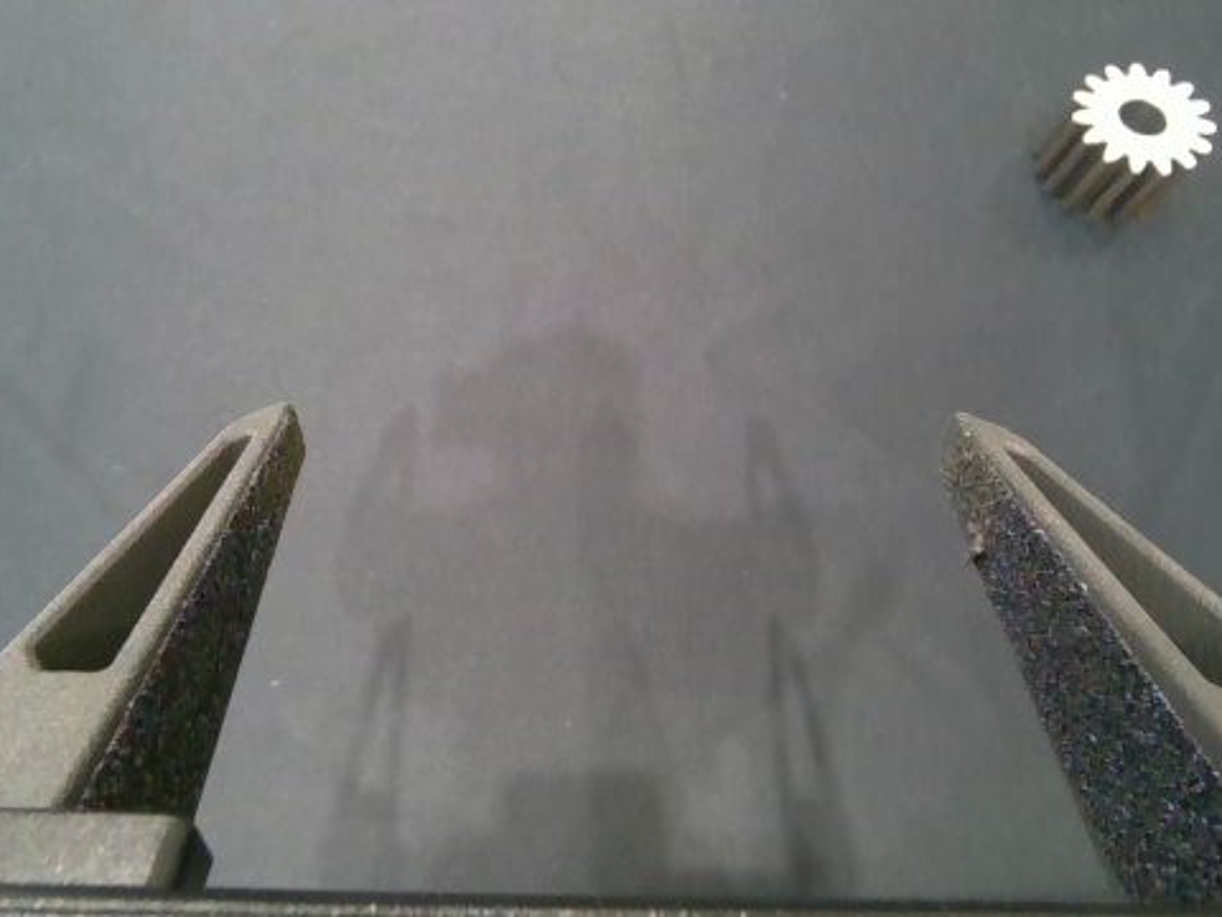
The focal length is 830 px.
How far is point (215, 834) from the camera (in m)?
0.212
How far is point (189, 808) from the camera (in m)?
0.086
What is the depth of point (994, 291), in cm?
26.6
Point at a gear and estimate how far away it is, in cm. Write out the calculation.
Location: (1126, 143)
Edges: (1074, 94), (1164, 184)
Span in the image = sqrt((1164 - 1074)**2 + (184 - 94)**2) = 127 px
Physical span ~ 3.9 cm
Distance from the camera = focal length * physical span / span in the image = 830 * 3.9 / 127 = 25.5 cm
